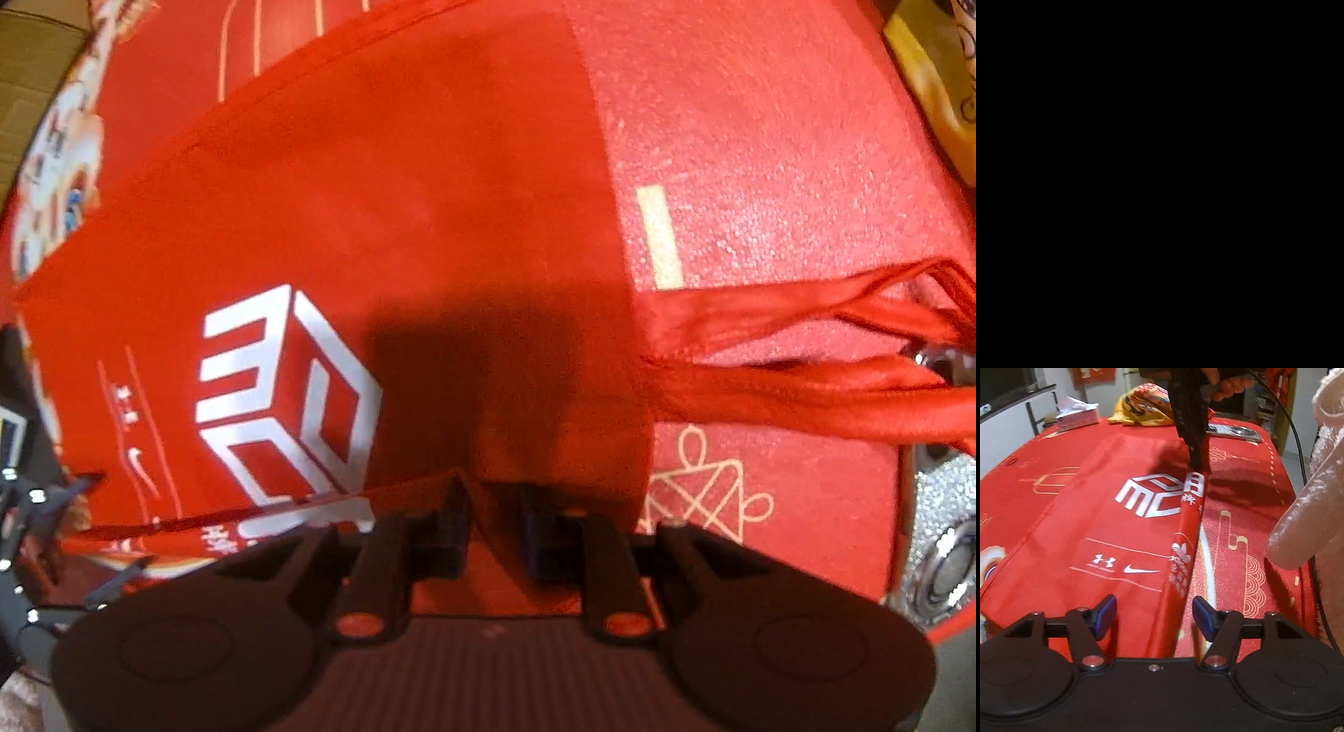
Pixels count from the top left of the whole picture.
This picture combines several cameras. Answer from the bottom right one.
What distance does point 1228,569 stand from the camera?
19.8 centimetres

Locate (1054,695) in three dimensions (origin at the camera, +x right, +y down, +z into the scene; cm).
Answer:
(-2.8, 3.9, 4.0)

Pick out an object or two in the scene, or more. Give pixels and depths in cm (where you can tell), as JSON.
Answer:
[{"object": "red printed tablecloth", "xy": [1246, 524], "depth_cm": 23.6}, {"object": "narrow folded strip", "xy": [1186, 542], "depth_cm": 19.9}, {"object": "red shopping bag", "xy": [1104, 524], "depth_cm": 23.7}, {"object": "fluffy pale sleeve", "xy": [1335, 493]}, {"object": "yellow printed cloth", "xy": [1145, 404], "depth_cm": 45.1}, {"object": "tissue box", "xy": [1078, 414], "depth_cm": 51.6}]

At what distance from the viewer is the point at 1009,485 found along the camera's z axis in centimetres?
35.5

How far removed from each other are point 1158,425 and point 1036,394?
56.52 inches

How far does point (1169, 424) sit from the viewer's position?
1.558ft

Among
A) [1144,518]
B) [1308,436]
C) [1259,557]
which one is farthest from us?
[1308,436]

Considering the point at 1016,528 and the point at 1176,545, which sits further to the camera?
the point at 1016,528

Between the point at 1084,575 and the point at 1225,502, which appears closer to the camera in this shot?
the point at 1084,575

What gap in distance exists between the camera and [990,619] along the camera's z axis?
13.9 cm

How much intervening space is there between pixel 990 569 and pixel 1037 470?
265 mm

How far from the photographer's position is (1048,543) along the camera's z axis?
21.4 cm

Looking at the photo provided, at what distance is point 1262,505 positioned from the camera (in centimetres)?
25.9

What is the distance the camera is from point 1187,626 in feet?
0.535

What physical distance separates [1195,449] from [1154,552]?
0.159 m

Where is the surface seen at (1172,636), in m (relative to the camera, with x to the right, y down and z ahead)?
(0.009, 0.066, 0.151)

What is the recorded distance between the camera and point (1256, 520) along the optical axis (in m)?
0.240

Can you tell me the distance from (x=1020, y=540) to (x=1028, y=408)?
1.584 meters
